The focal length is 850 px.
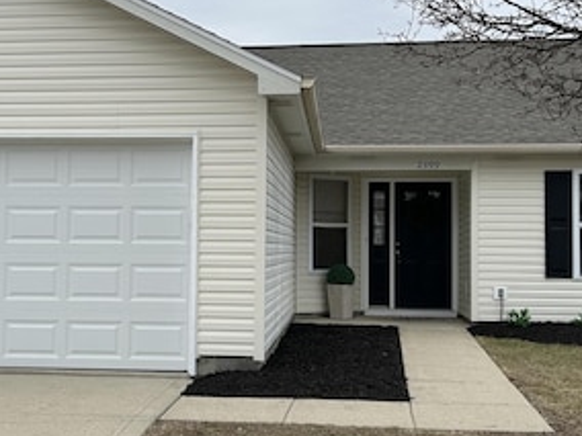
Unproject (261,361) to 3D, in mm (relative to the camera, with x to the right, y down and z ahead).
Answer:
(-300, 1403, 8356)

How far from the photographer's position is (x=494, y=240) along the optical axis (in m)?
13.4

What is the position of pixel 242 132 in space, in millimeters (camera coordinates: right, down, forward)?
(-477, -839, 8286)

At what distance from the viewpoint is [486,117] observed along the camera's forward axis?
45.9 feet

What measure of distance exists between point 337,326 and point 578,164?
437 centimetres

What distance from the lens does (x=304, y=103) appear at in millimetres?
8967

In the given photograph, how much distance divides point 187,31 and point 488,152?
650 cm

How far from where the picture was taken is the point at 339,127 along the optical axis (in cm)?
1385

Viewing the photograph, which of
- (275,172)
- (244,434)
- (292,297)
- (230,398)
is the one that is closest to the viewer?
(244,434)

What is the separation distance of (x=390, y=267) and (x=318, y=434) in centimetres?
880

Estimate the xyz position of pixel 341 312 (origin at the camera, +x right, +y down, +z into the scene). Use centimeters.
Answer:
(78, 151, 1380)

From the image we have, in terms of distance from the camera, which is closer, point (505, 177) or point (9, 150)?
point (9, 150)

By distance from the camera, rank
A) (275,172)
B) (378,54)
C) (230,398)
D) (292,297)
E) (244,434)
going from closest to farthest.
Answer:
(244,434) < (230,398) < (275,172) < (292,297) < (378,54)

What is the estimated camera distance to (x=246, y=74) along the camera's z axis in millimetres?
8267

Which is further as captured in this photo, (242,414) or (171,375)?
(171,375)

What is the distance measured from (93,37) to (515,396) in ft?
17.1

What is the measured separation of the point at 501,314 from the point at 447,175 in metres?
2.52

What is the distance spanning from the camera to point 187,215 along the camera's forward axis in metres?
8.36

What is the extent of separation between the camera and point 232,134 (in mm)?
8283

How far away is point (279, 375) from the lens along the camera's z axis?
8220 millimetres

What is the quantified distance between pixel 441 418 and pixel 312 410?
99cm

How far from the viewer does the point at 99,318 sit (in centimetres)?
835

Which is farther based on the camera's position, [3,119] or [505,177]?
[505,177]
